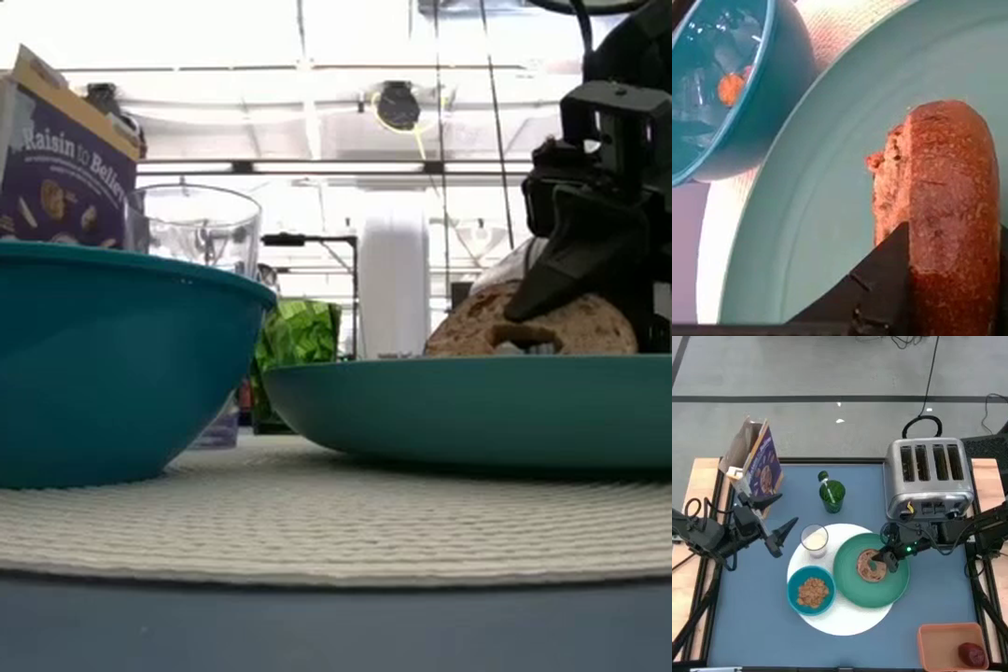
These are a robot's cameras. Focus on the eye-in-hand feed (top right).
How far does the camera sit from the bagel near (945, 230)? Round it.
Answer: 8 centimeters
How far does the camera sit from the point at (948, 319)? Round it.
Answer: 8 centimeters
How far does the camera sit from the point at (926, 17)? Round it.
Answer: 18 centimeters
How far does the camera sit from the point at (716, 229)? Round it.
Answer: 33 centimeters
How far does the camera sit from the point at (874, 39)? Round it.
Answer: 20 centimeters
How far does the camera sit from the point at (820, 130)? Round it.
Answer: 23 centimeters
